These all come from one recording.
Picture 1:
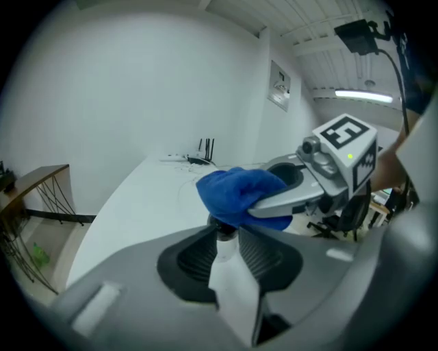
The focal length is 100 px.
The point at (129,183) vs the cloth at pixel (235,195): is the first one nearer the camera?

no

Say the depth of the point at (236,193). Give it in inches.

The camera sees the point at (236,193) at a depth of 3.8 inches.

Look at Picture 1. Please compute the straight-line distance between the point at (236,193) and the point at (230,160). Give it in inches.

The distance of the point at (236,193) from the point at (230,160) is about 46.6 inches.

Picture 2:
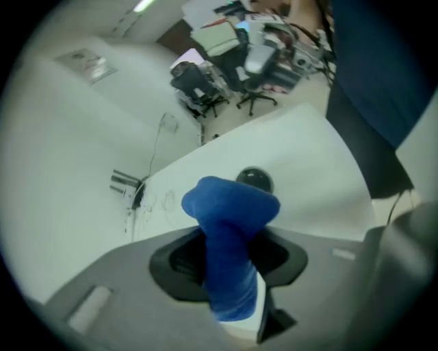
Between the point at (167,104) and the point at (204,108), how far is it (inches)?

distance from the point at (204,108) to the point at (167,104) is roughly 31.5 inches

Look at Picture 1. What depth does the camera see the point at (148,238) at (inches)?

Along the camera's viewing axis, the point at (148,238) is 7.5 inches out.

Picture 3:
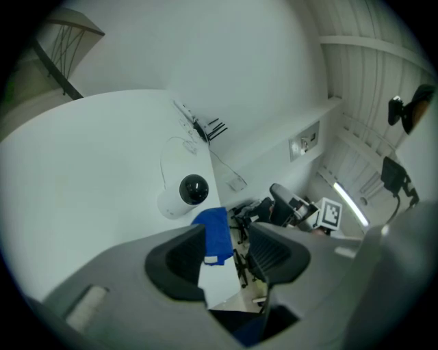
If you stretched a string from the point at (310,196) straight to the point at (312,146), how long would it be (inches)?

Measured in 3D, the distance from the point at (310,196) to the point at (312,146) is 112.8 inches.

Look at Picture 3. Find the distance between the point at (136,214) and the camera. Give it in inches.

The point at (136,214) lies at roughly 5.6 inches from the camera.

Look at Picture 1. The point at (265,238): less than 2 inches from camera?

no

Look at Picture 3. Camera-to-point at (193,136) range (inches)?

From the look of it, the point at (193,136) is 25.6 inches from the camera.

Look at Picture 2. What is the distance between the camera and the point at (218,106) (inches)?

The point at (218,106) has a depth from the camera of 67.2 inches.

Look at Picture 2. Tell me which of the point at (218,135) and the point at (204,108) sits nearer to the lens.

From the camera's viewpoint, the closer of the point at (218,135) and the point at (204,108) is the point at (218,135).

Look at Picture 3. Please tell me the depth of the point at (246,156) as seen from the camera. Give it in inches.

In camera coordinates, the point at (246,156) has a depth of 47.5 inches.

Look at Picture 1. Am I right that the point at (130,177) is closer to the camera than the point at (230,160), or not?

yes

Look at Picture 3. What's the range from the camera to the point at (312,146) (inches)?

Relative to the camera, the point at (312,146) sits at a depth of 49.0 inches.

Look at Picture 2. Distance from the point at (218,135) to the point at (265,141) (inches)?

A string stretched from the point at (265,141) to the point at (218,135) would measure 48.3 inches.

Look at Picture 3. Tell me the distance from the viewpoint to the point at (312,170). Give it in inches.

Measured from the camera, the point at (312,170) is 85.9 inches away.

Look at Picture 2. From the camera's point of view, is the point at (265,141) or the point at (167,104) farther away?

As for the point at (167,104) and the point at (265,141), the farther away is the point at (167,104).

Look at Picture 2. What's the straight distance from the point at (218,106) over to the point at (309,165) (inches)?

The vector from the point at (218,106) to the point at (309,165) has a length of 77.8 inches.

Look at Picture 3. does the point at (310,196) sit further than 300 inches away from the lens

no

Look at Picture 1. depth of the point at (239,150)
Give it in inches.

Along the camera's viewing axis, the point at (239,150) is 49.5 inches out.

